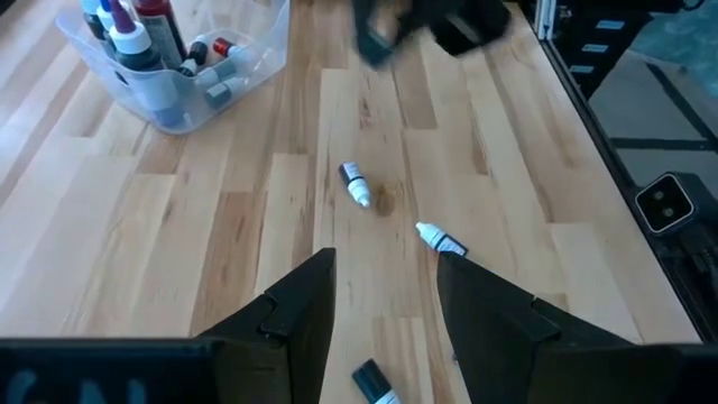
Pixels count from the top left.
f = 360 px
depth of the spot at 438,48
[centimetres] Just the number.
51.2
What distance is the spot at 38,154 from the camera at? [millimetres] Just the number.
348
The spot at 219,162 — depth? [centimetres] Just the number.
36.1
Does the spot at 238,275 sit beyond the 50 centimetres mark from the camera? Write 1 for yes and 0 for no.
0
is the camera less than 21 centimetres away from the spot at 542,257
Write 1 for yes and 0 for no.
0
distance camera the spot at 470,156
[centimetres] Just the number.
39.5
